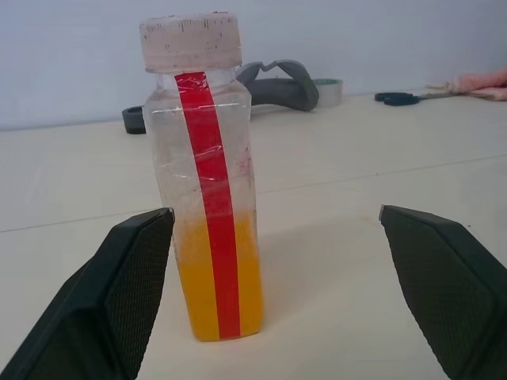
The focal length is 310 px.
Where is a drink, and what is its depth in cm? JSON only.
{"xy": [197, 276], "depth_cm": 14.6}
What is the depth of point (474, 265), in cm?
6.4
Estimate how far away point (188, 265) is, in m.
0.143
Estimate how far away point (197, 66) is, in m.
0.115
